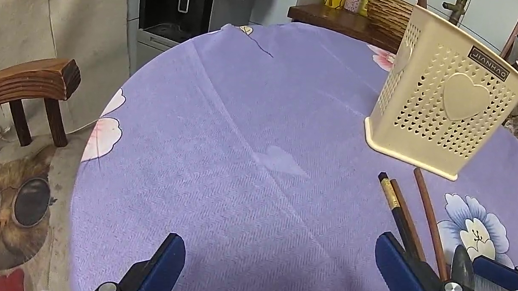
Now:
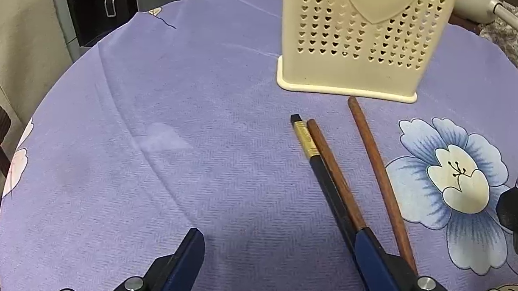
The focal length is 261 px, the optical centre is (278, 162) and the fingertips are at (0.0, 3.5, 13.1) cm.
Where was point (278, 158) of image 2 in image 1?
[371, 203]
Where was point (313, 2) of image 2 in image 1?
[419, 94]
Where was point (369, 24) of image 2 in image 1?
[448, 119]
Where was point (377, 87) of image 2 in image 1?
[434, 164]
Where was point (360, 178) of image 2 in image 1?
[421, 229]
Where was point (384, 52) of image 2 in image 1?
[449, 141]
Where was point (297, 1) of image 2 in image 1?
[410, 90]
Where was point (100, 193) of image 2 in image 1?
[226, 194]
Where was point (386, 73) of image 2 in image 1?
[444, 156]
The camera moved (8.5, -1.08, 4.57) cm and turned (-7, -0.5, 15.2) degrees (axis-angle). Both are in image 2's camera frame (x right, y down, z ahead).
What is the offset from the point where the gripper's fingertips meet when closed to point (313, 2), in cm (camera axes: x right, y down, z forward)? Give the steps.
Same point in image 1: (419, 94)
Lens distortion: too large to triangulate
Depth ~ 15.5 cm
Right of the camera ~ 2.4 cm
Down from the camera ~ -11.1 cm
From the fingertips = (right, down, depth) - fingertips = (2.4, -11.1, 15.5) - (0.0, 3.5, 13.1) = (2.4, -14.6, 2.4) cm
If I closed now, would that point be between the fingertips? no
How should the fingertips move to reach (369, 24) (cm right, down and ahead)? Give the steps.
Same point in image 1: (448, 119)
Lens distortion: too large to triangulate
Depth ~ 16.4 cm
Right of the camera ~ 6.6 cm
Down from the camera ~ -10.2 cm
From the fingertips = (right, down, depth) - fingertips = (6.6, -10.2, 16.4) - (0.0, 3.5, 13.1) = (6.6, -13.7, 3.3) cm
If I closed now, would that point be between the fingertips? no
